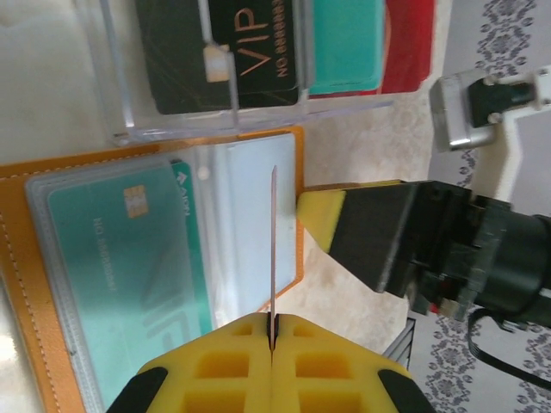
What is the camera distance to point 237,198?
169mm

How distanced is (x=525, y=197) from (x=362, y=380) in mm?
614

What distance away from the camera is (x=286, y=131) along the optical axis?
0.208 m

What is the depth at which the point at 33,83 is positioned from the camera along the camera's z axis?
0.099 meters

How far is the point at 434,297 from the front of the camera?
0.554ft

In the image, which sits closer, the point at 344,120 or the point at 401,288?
the point at 401,288

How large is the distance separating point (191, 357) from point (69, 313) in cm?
6.5

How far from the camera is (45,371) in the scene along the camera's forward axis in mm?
107

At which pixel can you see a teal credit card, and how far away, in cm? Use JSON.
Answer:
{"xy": [120, 259], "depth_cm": 11.8}

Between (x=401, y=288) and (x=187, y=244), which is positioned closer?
(x=187, y=244)

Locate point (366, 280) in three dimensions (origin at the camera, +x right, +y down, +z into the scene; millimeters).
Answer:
(51, 37, 178)

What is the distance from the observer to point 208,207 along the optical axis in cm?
15.4

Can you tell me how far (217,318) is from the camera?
0.550 ft

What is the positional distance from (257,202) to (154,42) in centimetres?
9.1

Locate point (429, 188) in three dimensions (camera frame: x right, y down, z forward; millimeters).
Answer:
(80, -10, 169)

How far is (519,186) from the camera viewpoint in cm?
53.6

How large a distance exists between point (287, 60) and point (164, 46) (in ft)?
0.141

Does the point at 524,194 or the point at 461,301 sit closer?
the point at 461,301
